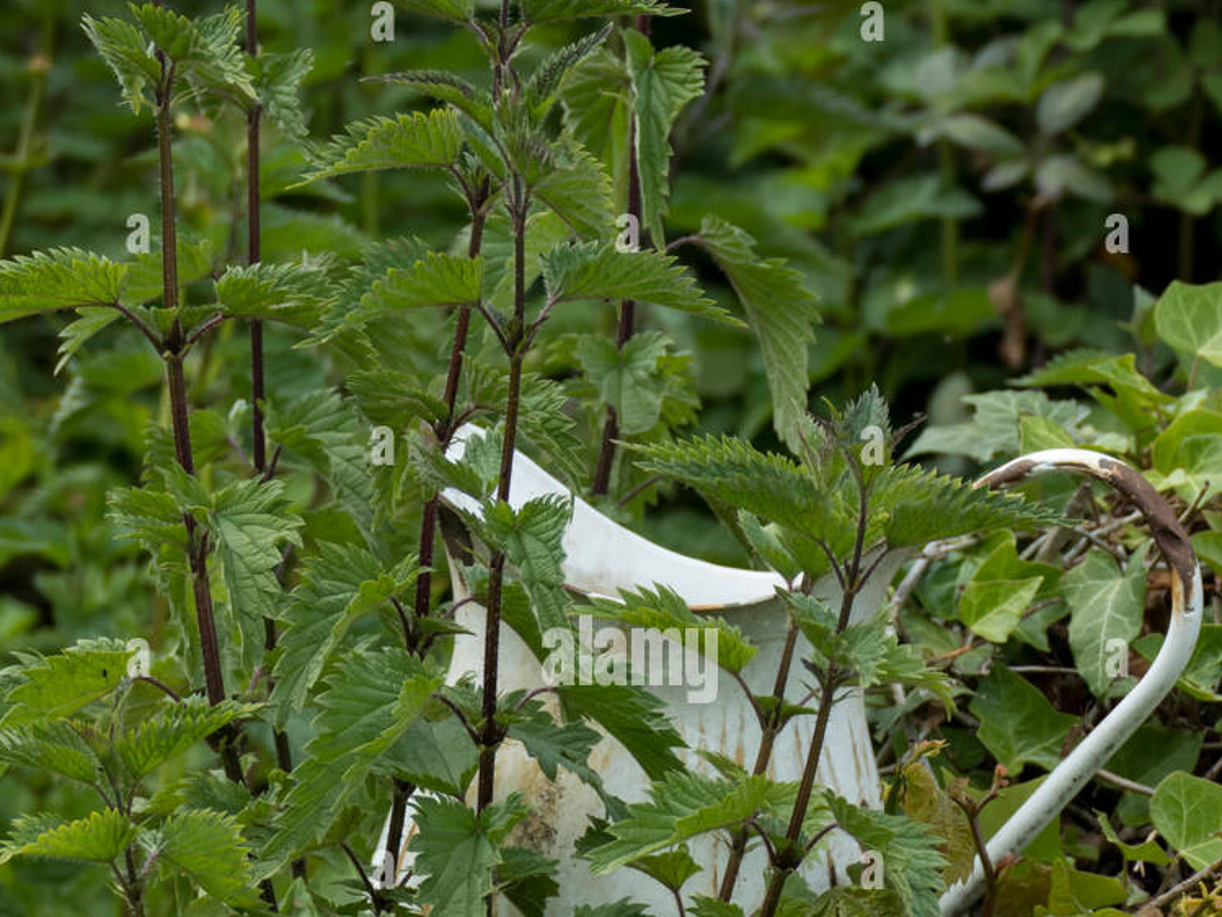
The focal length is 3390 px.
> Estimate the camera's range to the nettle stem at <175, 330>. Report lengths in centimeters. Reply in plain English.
Looking through the camera, the nettle stem at <175, 330> is about 101 centimeters away.
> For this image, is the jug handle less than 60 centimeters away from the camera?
No
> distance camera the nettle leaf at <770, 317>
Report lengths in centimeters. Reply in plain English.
The range from the camera to the nettle leaf at <770, 317> is 105 centimeters.
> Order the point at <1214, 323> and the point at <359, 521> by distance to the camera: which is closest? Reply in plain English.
Between the point at <1214, 323> and the point at <359, 521>, the one that comes first in depth is the point at <359, 521>.
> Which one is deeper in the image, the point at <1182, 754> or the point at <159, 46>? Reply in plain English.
Of the point at <159, 46> and the point at <1182, 754>, the one farther from the camera is the point at <1182, 754>.
